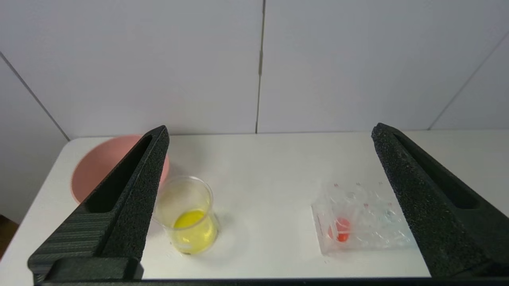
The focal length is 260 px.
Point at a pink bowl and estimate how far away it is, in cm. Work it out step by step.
Pixel: (100, 161)
Edge pixels: (71, 192), (123, 136)
Size in the image = √((123 − 71)² + (192 − 136)²) = 76 px
Real size ≈ 11.7 cm
Depth = focal length × real size ÷ size in the image = 260 × 11.7 ÷ 76 = 40.0 cm
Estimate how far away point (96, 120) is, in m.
0.508
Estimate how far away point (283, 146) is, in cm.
55.2
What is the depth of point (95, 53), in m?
0.397
